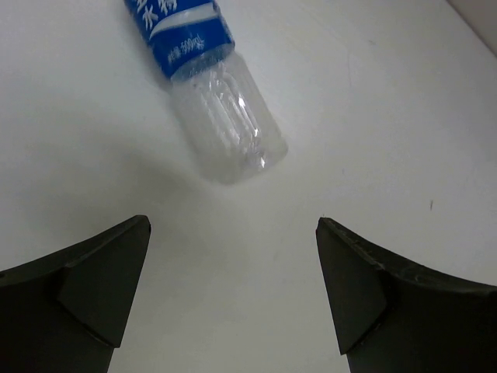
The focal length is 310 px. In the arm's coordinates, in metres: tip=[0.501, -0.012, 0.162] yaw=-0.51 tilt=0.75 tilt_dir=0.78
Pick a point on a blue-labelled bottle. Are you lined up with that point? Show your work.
Blue-labelled bottle: pixel (231, 128)
Going straight down, the gripper lands at: (199, 181)
Error right in the image ≈ 0.031 m
Error up in the image ≈ 0.049 m
Image right, in the arm's axes = (cos(yaw), sin(yaw)) = (cos(-0.51), sin(-0.51)) = (0.873, -0.488)
Image up, in the arm's axes = (-sin(yaw), cos(yaw)) = (0.488, 0.873)
Move = error right * image right + error up * image up = 0.031 * (0.873, -0.488) + 0.049 * (0.488, 0.873) = (0.051, 0.028) m
New position = tip + move = (0.501, -0.012) + (0.051, 0.028) = (0.552, 0.016) m
Distance to move = sqrt(0.051^2 + 0.028^2) = 0.058 m
Lined up (within 0.02 m)? 0.058 >= 0.02, so no
